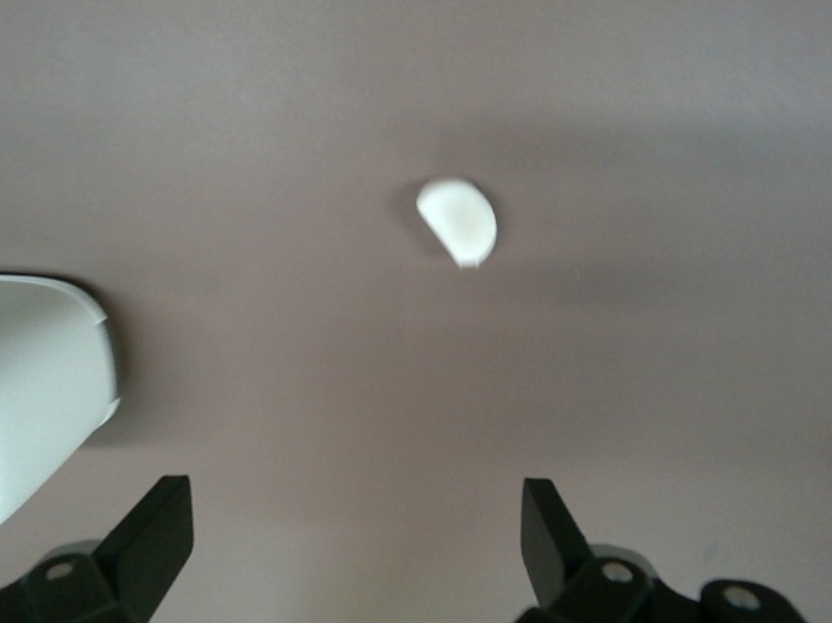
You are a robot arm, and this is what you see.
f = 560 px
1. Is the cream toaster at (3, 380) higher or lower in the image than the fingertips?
Higher
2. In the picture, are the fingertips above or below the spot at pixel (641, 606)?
Above
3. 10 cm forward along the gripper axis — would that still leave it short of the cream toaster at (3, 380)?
Yes
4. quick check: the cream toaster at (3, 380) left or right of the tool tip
Left
